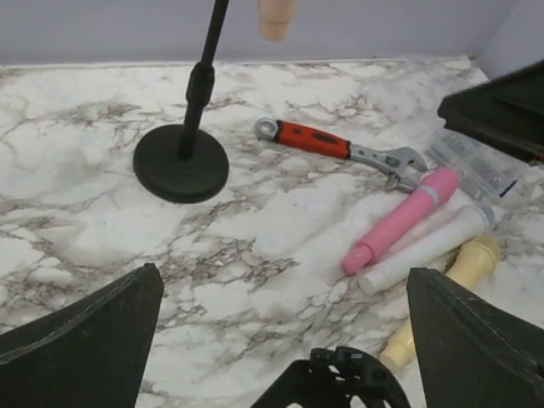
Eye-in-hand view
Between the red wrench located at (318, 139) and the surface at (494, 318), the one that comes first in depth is the surface at (494, 318).
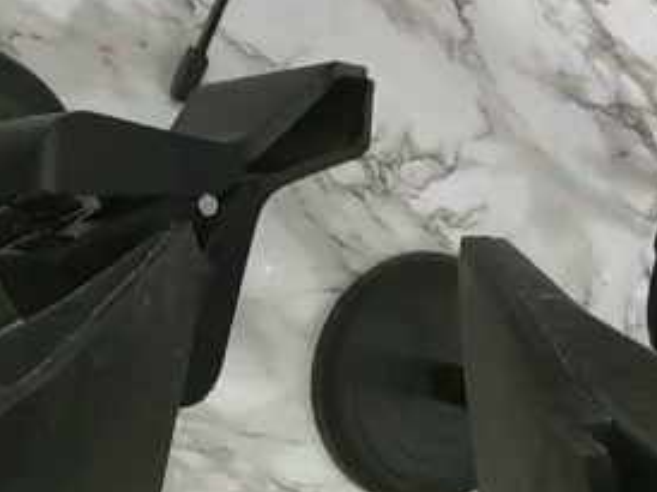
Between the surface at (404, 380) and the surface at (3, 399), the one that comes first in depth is the surface at (3, 399).
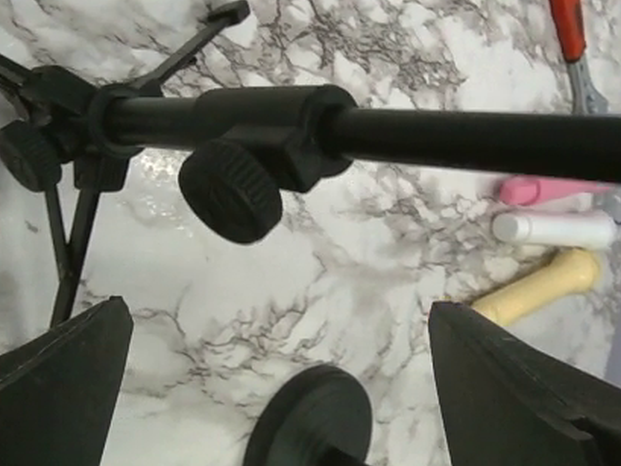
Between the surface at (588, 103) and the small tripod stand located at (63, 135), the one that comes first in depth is the small tripod stand located at (63, 135).
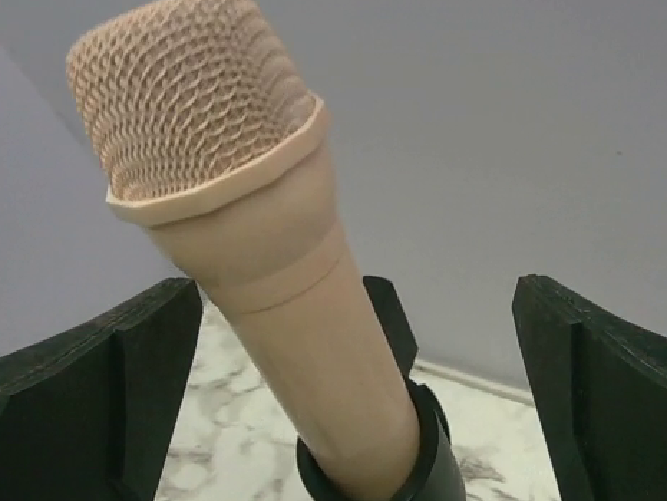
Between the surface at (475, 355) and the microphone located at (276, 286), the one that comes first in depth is the microphone located at (276, 286).
